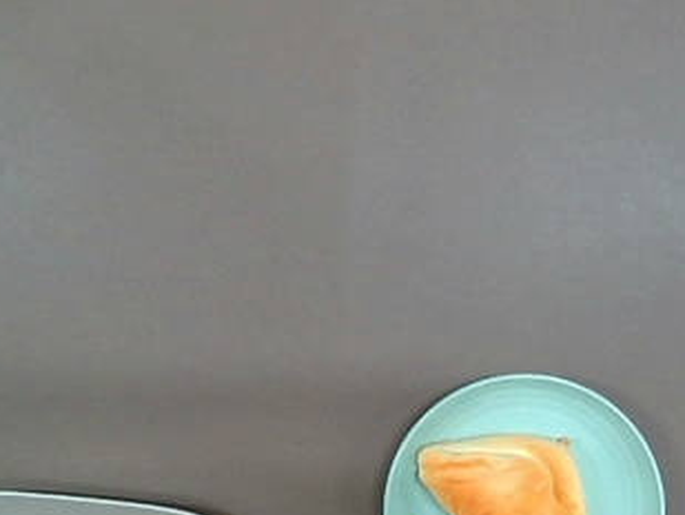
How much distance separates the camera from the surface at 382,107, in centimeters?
63.1
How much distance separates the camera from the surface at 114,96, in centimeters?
66.6
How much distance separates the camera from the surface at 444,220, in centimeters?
62.2
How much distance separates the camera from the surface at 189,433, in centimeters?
65.3
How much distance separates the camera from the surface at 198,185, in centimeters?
65.4
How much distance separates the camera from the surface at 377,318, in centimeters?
62.9
